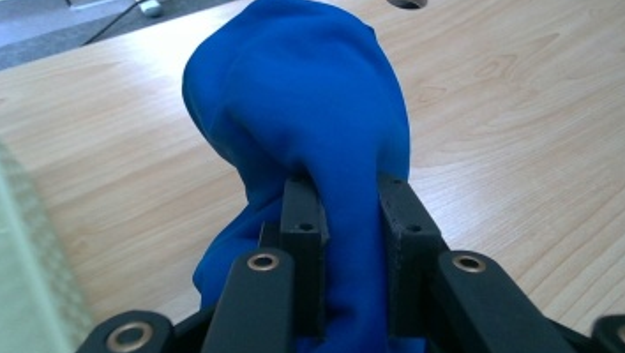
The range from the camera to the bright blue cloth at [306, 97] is 10.2 centimetres.
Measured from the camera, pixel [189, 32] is 37.0 centimetres away.
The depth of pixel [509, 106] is 33.8 centimetres.
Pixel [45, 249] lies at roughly 18.1 centimetres from the camera.
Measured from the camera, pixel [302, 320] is 7.9 centimetres away.
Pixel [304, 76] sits 10.9 centimetres from the camera.
